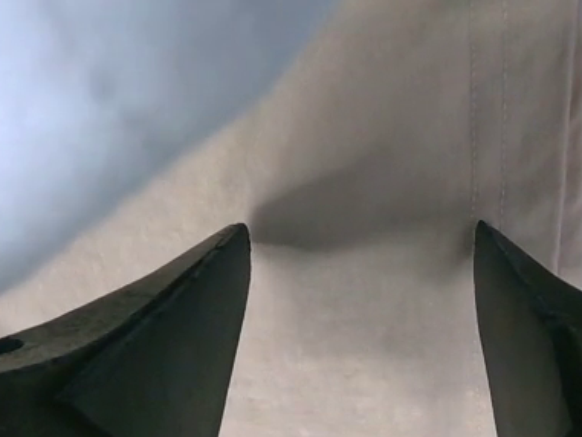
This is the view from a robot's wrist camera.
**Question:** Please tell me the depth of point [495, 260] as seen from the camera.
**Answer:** 0.12m

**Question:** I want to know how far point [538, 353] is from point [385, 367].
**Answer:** 0.09m

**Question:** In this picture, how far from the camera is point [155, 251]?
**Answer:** 0.17m

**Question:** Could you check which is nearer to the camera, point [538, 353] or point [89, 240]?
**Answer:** point [538, 353]

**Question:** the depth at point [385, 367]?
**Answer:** 0.17m

